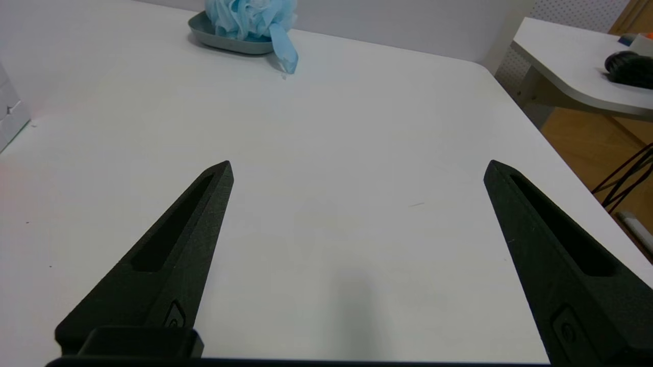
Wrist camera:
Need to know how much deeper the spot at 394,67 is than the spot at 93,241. 0.313 meters
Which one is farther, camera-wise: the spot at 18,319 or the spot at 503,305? The spot at 503,305
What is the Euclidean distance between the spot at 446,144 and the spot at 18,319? 0.375 meters
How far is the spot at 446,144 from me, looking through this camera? 0.373 meters
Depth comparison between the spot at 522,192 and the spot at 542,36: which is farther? The spot at 542,36
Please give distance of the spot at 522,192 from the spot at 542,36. 0.999 meters
